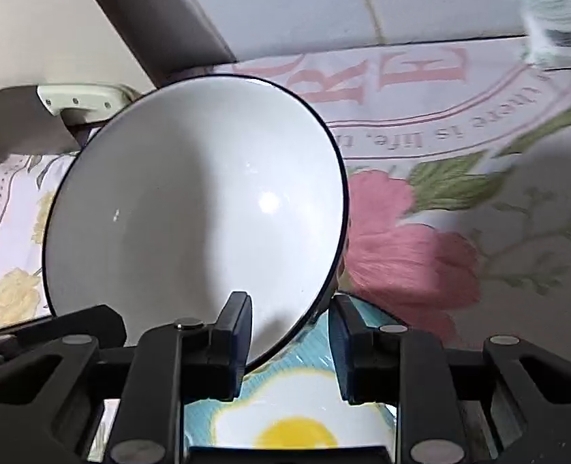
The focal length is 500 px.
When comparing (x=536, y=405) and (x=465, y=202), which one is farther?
(x=465, y=202)

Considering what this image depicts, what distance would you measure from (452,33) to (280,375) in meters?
0.30

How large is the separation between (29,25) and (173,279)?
0.36m

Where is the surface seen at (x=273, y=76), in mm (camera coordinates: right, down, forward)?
(-11, -141, 446)

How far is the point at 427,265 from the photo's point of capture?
321mm

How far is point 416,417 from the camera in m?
0.07

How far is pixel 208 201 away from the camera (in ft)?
0.64

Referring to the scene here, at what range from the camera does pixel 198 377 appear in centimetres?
10.0

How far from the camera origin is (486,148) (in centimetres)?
33.7

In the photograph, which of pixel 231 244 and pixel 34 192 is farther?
pixel 34 192

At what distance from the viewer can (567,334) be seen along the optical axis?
0.872 feet

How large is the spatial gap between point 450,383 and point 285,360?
236 mm

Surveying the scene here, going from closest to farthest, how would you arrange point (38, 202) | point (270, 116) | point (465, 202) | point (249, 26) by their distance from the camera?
point (270, 116)
point (465, 202)
point (249, 26)
point (38, 202)

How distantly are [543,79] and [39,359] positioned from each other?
37.8 centimetres

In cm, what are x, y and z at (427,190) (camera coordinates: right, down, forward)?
(9.9, -2.8, 34.3)

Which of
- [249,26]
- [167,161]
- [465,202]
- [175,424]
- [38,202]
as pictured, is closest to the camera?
[175,424]

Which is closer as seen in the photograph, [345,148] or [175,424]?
[175,424]

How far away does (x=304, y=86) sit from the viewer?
0.43m

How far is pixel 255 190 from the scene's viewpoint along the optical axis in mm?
186

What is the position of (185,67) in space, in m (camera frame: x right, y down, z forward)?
(-0.105, -0.171, 0.505)

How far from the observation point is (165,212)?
19.5cm

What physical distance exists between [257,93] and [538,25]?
0.25 meters

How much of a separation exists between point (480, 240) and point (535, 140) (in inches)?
3.37
